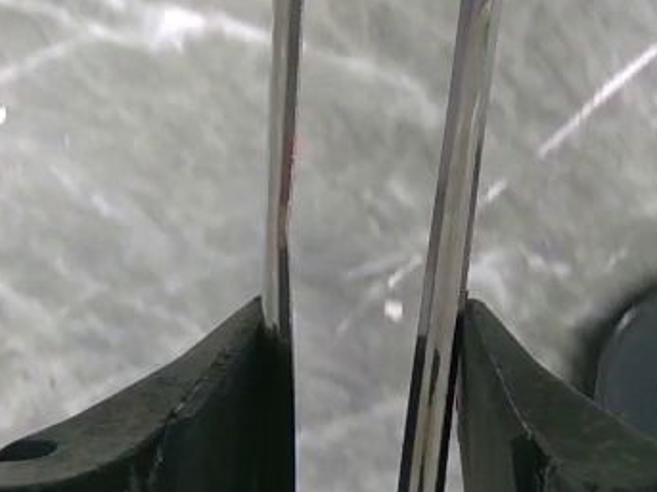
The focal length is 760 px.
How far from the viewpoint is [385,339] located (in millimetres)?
273

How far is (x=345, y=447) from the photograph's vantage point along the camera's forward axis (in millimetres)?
280

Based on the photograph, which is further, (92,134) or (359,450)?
(359,450)

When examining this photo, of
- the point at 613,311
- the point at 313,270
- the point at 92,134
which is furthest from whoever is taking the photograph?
the point at 613,311

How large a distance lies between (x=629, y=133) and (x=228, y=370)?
21.5 centimetres

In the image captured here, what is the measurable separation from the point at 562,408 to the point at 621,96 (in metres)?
0.209

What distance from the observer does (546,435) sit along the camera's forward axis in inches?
3.14

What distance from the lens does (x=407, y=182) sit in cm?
26.1

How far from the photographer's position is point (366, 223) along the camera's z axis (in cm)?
26.2

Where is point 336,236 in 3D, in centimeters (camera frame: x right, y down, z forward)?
(0.3, -0.3, 26.1)

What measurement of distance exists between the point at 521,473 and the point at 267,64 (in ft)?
0.653

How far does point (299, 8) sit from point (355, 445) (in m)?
0.156

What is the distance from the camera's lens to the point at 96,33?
235mm

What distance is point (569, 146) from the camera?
26.8cm

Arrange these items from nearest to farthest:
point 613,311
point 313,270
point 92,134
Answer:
point 92,134 < point 313,270 < point 613,311

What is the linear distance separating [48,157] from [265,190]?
0.222 ft

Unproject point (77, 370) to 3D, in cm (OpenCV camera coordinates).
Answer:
(-8.2, 4.1, 25.8)

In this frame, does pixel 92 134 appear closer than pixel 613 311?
Yes

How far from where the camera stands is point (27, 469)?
6.9 centimetres

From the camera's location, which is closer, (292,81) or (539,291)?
(292,81)

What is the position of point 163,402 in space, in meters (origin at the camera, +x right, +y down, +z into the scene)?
(-0.020, 0.019, 0.095)

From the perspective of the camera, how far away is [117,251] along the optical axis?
251 mm

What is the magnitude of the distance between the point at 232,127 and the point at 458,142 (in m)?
0.075
